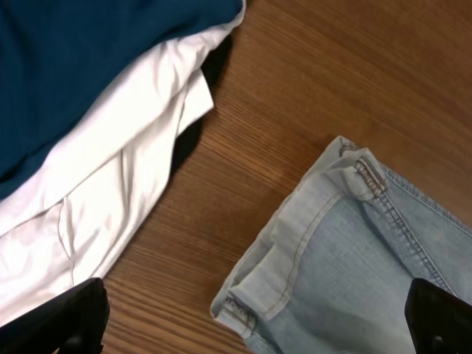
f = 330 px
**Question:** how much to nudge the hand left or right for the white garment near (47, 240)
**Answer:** The TCP must translate sideways to align with the white garment, by 13.7 centimeters left.

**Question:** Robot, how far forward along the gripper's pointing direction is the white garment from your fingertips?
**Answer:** Looking down the gripper's axis, the fingertips are behind the white garment by 9.8 centimeters.

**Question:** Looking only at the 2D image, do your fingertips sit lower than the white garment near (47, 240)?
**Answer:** Yes.

